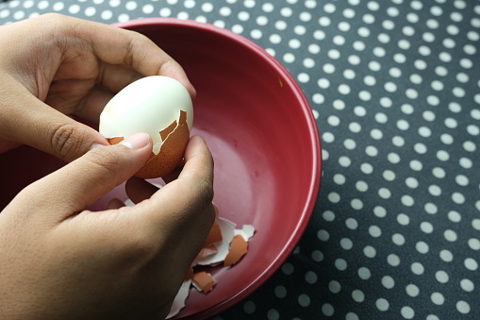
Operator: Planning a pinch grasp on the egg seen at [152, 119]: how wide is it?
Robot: 0.046 m
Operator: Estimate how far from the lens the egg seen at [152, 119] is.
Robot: 0.369 m
